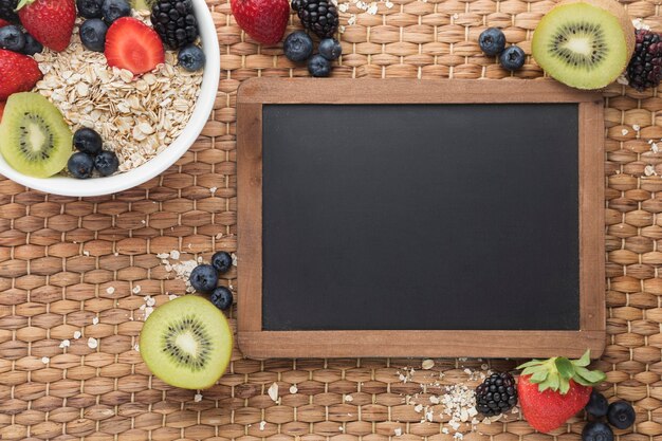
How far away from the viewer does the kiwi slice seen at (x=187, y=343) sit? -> Estimated at 632 millimeters.
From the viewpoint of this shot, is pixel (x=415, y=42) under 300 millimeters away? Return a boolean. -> False
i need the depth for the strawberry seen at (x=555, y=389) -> Approximately 628 millimeters.
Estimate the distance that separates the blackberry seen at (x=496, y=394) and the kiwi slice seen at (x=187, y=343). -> My estimate is 168 millimeters.
